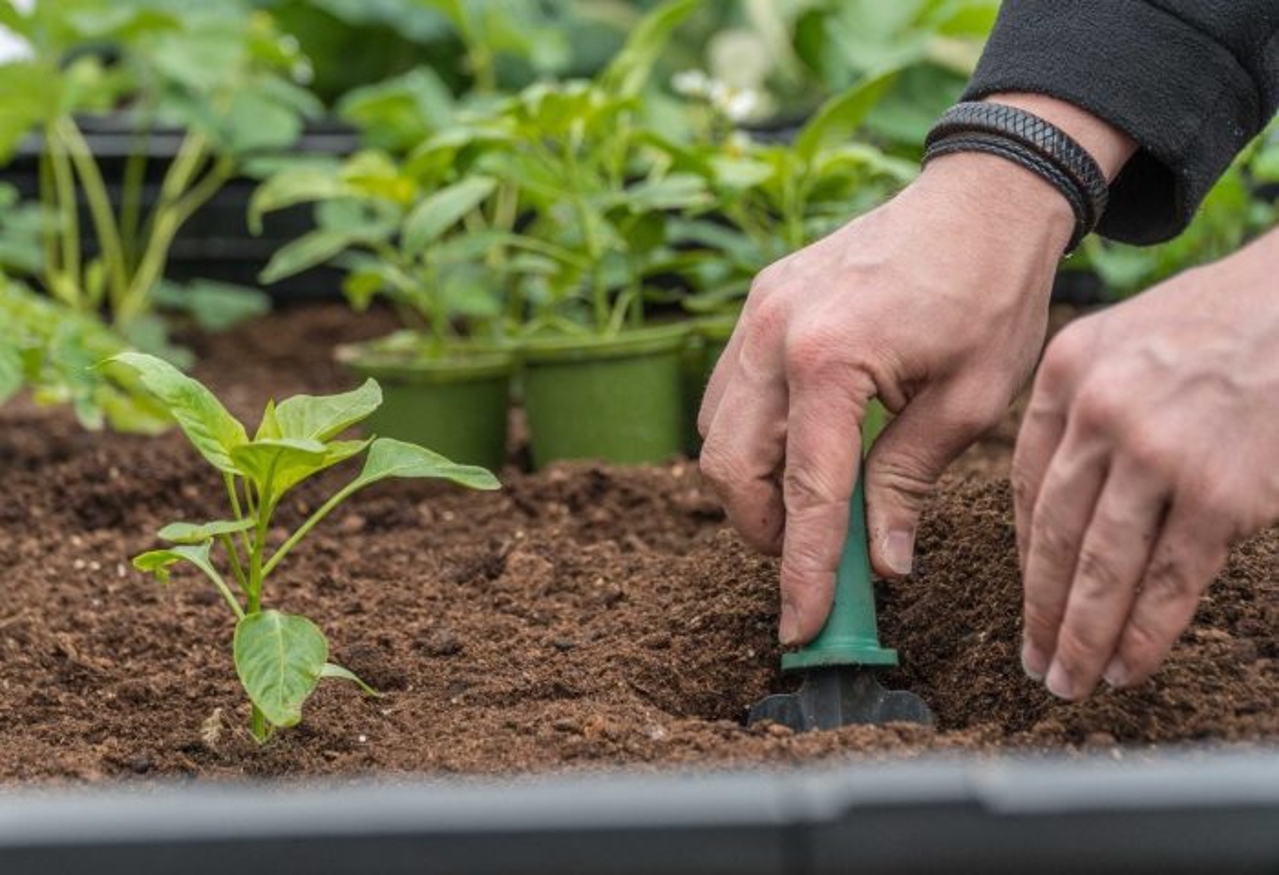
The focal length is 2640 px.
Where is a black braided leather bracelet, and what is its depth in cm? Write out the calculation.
Position in the image: (1027, 154)
Opposite edges: (947, 110), (1108, 198)
Apparent size = √((1108 − 947)² + (198 − 110)²) = 183 px
Physical size ≈ 6.1 cm
Depth = focal length × physical size / apparent size = 2640 × 6.1 / 183 = 88.0 cm
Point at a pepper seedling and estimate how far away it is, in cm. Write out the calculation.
Position in the image: (253, 510)
Opposite edges: (264, 740), (274, 404)
Apparent size = √((274 − 264)² + (740 − 404)²) = 336 px
Physical size ≈ 11.5 cm
Depth = focal length × physical size / apparent size = 2640 × 11.5 / 336 = 90.4 cm
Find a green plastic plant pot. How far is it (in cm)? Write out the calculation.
Position in the image: (441, 399)
Opposite edges: (338, 358), (507, 422)
Apparent size = √((507 − 338)² + (422 − 358)²) = 181 px
Physical size ≈ 9.0 cm
Depth = focal length × physical size / apparent size = 2640 × 9.0 / 181 = 131.3 cm
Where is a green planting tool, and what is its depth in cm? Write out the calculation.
Position in the image: (845, 654)
Opposite edges: (832, 727), (861, 479)
Apparent size = √((861 − 832)² + (727 − 479)²) = 250 px
Physical size ≈ 8.6 cm
Depth = focal length × physical size / apparent size = 2640 × 8.6 / 250 = 90.8 cm
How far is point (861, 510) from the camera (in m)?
0.904
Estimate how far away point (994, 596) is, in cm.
97.2
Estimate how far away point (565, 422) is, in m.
1.296
